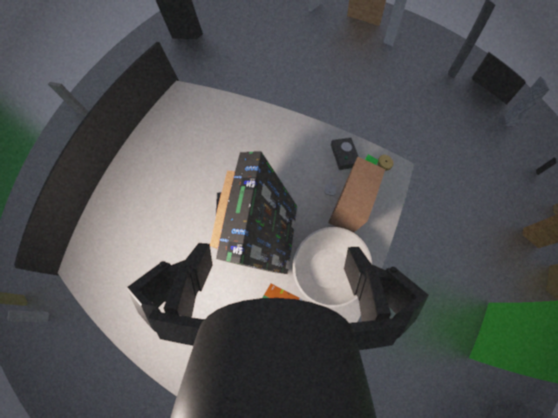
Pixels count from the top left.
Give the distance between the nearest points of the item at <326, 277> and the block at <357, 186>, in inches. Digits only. 0.5
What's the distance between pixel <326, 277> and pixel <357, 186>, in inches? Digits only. 8.4
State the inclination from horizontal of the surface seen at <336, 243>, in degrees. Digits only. 42
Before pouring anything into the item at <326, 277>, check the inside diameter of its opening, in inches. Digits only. 6.3
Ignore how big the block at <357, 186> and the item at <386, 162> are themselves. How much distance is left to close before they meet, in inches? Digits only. 3.1
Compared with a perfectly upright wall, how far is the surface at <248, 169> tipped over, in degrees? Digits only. 76
